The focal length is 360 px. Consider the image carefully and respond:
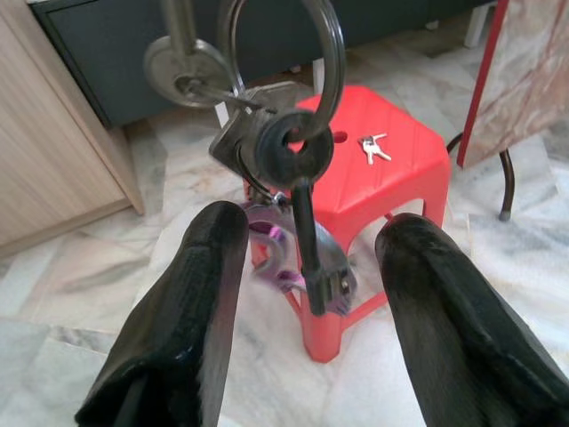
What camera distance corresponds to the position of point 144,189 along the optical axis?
1223mm

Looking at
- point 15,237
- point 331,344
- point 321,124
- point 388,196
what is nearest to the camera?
point 321,124

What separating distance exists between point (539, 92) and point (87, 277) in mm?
1205

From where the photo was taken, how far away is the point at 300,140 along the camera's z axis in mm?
92

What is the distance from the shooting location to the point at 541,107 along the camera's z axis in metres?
0.79

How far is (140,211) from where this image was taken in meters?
1.13

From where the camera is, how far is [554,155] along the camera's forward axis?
111.8cm

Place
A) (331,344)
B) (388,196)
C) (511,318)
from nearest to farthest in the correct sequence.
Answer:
(511,318) < (388,196) < (331,344)

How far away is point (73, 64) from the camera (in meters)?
0.92

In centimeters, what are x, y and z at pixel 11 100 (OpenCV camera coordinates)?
(-60.9, -24.7, 78.2)

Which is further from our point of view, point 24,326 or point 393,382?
point 24,326

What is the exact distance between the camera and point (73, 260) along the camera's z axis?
1060mm

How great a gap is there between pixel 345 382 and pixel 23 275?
957 millimetres

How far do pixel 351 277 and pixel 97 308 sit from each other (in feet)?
3.31

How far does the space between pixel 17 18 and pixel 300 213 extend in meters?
0.94

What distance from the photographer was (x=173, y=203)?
3.829 feet

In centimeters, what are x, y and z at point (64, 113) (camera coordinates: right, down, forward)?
(-53.1, -23.7, 84.4)

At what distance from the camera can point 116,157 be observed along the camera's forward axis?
1067mm

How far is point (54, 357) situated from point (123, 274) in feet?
0.82

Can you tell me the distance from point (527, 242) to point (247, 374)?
0.78 meters

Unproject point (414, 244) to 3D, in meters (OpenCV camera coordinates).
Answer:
(0.029, 0.007, 0.082)

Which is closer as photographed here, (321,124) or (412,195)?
(321,124)

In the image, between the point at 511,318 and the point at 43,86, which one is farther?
the point at 43,86
